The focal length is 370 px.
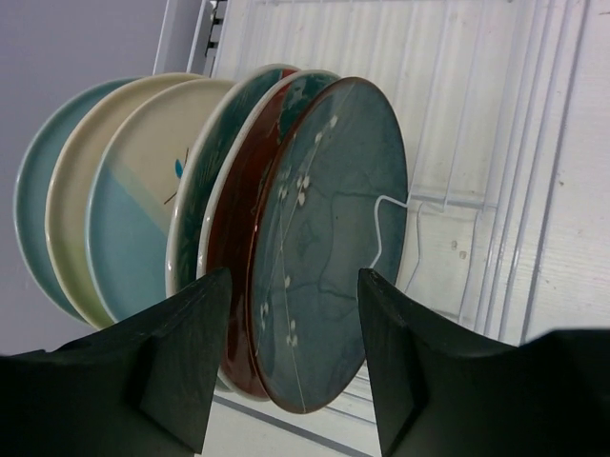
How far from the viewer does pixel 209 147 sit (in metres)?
0.170

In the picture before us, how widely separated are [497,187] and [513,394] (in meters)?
0.317

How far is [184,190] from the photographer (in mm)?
164

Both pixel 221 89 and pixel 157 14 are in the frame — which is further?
pixel 157 14

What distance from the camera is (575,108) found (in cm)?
30.4

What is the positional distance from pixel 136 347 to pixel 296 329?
0.158 meters

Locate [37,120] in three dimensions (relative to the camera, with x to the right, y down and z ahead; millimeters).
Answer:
(-227, -95, 309)

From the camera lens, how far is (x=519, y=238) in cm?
31.3

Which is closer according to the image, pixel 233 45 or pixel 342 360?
pixel 342 360

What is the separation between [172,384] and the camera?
8.6 centimetres

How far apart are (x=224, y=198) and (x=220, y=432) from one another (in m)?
0.333

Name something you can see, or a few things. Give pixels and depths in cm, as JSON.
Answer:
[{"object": "pale blue segment", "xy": [133, 209], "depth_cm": 22.7}, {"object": "red plate", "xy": [236, 238], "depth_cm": 16.8}]

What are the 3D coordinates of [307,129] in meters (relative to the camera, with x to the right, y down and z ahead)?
(0.000, -0.054, 0.194)

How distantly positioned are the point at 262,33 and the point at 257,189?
31.0 cm

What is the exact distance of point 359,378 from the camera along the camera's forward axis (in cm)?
35.0

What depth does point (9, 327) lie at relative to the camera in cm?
32.5

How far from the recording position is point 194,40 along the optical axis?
434 millimetres

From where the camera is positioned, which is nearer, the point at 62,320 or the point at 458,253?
the point at 458,253
